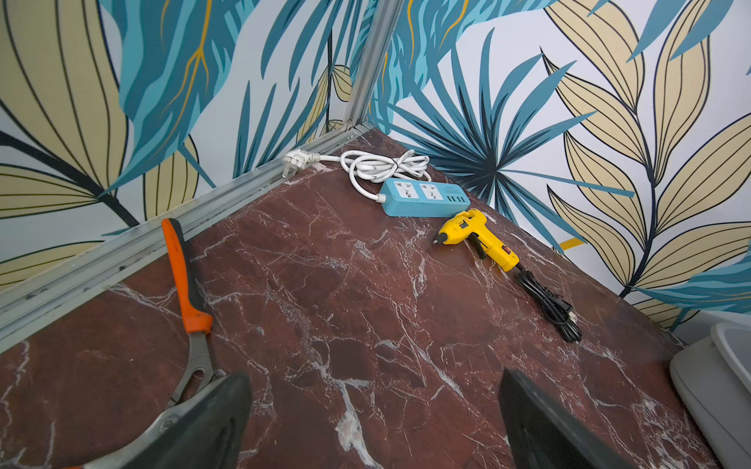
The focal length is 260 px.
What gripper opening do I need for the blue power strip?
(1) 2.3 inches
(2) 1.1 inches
1

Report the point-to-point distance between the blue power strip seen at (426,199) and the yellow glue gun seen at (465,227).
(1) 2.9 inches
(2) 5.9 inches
1

